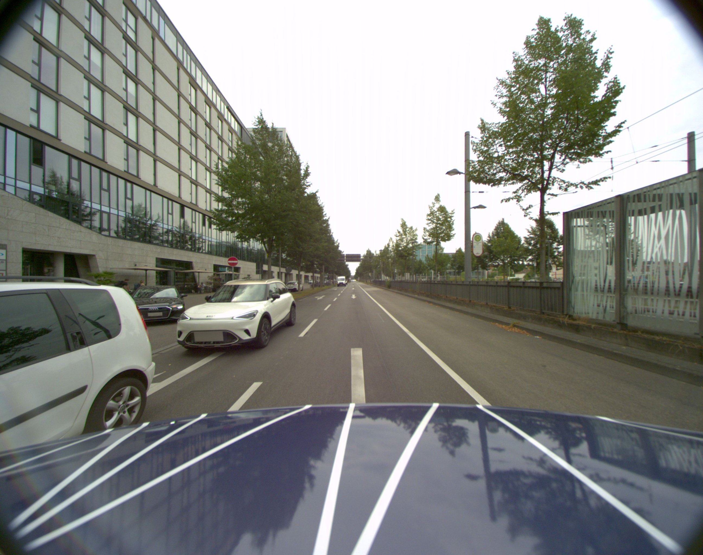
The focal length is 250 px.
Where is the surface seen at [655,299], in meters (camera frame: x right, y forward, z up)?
(5.39, 4.40, -0.33)

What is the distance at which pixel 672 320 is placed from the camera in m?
4.22

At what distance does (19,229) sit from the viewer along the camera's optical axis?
46.0 feet

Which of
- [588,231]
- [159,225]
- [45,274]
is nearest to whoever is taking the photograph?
[588,231]

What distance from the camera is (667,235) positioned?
4.04 metres

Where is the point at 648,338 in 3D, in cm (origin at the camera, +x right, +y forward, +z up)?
(571, 477, -113)

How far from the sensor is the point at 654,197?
4.42 metres

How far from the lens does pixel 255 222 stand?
14256 mm

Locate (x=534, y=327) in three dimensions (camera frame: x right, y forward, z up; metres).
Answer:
(5.13, 6.99, -1.33)

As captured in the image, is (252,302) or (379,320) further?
(379,320)

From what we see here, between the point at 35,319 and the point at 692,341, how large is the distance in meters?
8.56

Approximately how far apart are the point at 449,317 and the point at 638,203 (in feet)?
22.0

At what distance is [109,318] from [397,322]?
321 inches

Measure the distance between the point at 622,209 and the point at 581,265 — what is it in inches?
54.8

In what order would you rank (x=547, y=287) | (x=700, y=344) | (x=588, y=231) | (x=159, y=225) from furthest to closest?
(x=159, y=225)
(x=547, y=287)
(x=588, y=231)
(x=700, y=344)

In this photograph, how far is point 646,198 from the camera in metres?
4.54

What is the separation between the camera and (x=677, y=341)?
4.09 m

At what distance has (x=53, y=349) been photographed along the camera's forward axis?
2.10 meters

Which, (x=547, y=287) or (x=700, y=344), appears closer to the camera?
(x=700, y=344)

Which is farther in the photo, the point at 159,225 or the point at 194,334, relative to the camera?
the point at 159,225

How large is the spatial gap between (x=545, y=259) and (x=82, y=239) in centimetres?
2664

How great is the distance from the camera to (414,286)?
21605 millimetres

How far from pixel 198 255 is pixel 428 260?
45.0 meters
